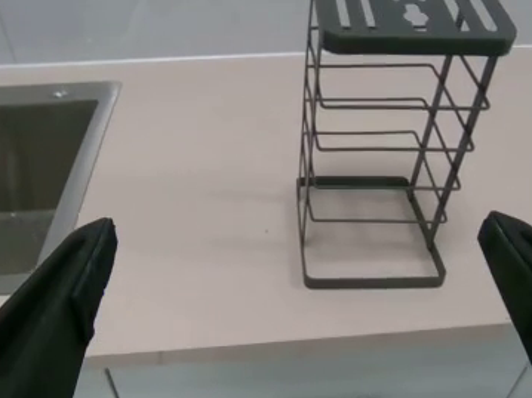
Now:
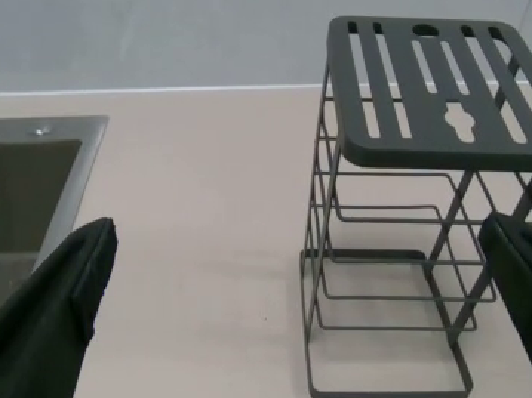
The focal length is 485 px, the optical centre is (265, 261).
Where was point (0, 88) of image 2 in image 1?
[21, 61]
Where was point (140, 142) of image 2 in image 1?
[150, 102]
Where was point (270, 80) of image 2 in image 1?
[268, 50]
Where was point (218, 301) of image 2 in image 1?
[224, 219]
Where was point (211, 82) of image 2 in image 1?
[214, 52]
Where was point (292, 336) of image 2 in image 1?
[290, 243]
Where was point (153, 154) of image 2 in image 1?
[162, 110]
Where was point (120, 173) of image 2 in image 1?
[133, 126]
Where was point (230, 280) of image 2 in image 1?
[234, 203]
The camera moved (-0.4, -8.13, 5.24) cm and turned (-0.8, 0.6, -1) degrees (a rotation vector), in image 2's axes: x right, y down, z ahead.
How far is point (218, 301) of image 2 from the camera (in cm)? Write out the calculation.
Same point in image 1: (224, 219)
Lens distortion: small
With the camera's turn undone = (224, 219) rotated by (0.8, -0.6, 1) degrees = (220, 211)
Parallax in y = 211 - 301 = -90 px
Pixels from centre = 211 - 261 = -50 px
Depth = (focal length * move down - pixels from centre * move ahead) / parallax = (485 * (-8.13) - (-50) * 5.24) / (-90) = (-3943.05 - (-262)) / (-90) = -3681.05 / (-90) = 40.9 cm
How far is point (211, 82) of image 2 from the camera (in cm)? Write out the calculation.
Same point in image 1: (214, 52)
Lens distortion: small
With the camera's turn undone = (214, 52) rotated by (0.8, -0.6, 1) degrees = (212, 43)
Parallax in y = 43 - 82 = -39 px
Pixels from centre = 43 - 261 = -218 px
Depth = (focal length * move down - pixels from centre * move ahead) / parallax = (485 * (-8.13) - (-218) * 5.24) / (-39) = (-3943.05 - (-1142.32)) / (-39) = -2800.73 / (-39) = 71.8 cm
